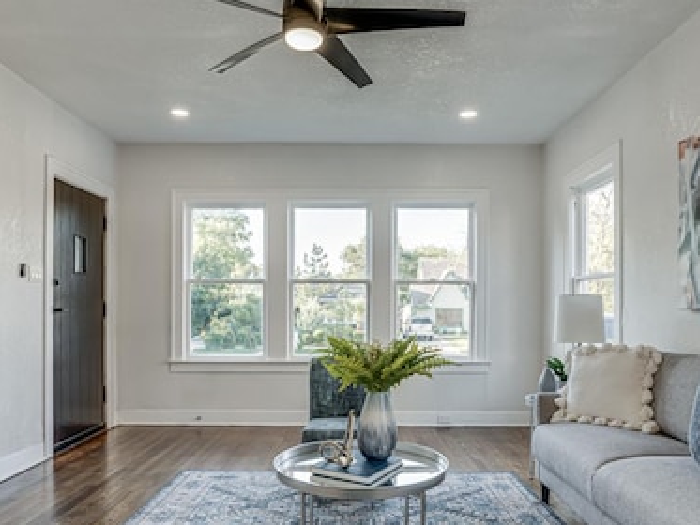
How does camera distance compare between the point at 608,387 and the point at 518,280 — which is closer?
the point at 608,387

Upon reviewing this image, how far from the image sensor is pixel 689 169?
3253 mm

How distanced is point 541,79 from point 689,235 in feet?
5.13

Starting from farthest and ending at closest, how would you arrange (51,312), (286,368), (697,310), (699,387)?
(286,368) > (51,312) > (697,310) > (699,387)

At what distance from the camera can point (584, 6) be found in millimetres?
3230

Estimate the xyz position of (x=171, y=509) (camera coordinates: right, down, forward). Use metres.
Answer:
(-0.99, 1.38, 3.30)

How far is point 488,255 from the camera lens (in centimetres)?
576

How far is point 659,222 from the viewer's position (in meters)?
3.63

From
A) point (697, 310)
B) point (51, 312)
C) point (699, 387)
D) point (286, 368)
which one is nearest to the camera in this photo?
point (699, 387)

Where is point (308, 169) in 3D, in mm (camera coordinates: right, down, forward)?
(-387, -864, 5827)

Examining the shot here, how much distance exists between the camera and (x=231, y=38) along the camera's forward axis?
12.0 feet

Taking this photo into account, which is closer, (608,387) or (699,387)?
(699,387)

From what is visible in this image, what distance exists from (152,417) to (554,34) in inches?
182

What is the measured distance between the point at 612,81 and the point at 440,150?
73.3 inches

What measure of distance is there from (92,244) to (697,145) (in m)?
4.65

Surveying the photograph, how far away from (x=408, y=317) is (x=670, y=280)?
8.70 feet

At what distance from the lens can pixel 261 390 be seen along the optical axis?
570cm

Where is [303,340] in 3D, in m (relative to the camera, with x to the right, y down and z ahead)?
(-0.45, 0.75, 5.78)

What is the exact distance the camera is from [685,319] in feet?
10.9

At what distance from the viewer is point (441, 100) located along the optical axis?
4618 mm

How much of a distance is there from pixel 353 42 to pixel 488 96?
1.34m

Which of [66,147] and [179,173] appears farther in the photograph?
[179,173]

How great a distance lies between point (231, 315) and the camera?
5830 millimetres
